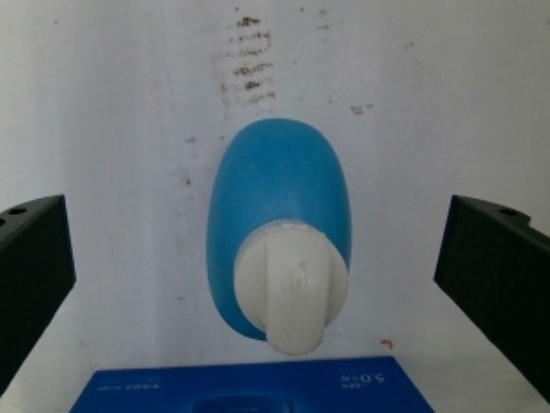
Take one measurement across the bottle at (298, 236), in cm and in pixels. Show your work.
Real size ≈ 4.9 cm
Edge pixels: (208, 236), (350, 236)
Apparent size = 350 - 208 = 142 px
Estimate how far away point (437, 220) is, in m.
0.296
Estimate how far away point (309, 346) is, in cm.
10.2
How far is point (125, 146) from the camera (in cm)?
29.1
